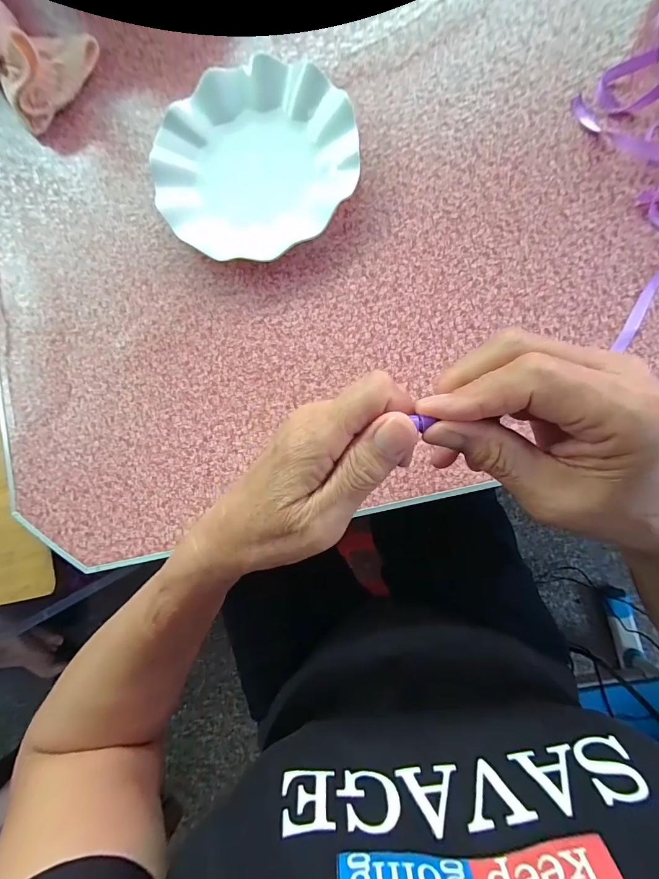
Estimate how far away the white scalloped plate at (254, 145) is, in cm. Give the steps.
Endpoints: (149, 157), (359, 157)
Real span ≈ 19.2 cm
Span in the image = 359 − 149 = 210 px
Focal length ≈ 370 px
Distance from the camera = focal length × real span / span in the image = 370 × 19.2 / 210 = 33.8 cm
